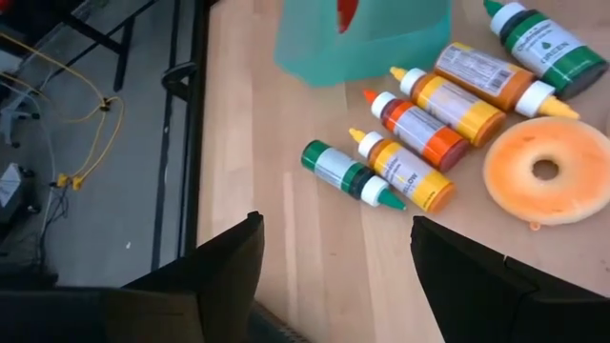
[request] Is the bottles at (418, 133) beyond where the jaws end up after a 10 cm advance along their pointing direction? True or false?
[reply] true
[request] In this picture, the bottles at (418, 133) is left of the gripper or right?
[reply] right
